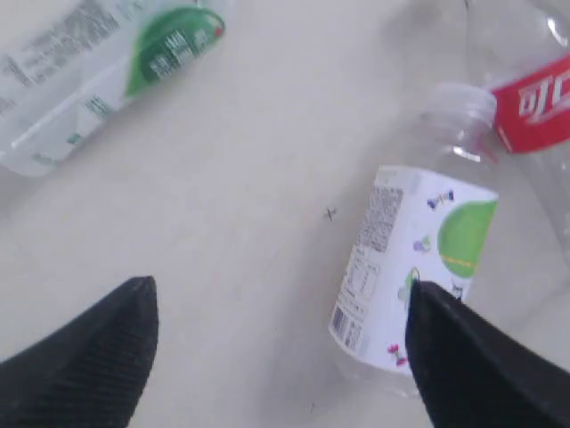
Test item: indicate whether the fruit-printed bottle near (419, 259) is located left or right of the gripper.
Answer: right
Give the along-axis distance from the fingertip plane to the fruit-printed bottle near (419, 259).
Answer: roughly 10.7cm
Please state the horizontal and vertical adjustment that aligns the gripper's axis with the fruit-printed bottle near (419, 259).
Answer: right: 7.1cm, down: 4.3cm
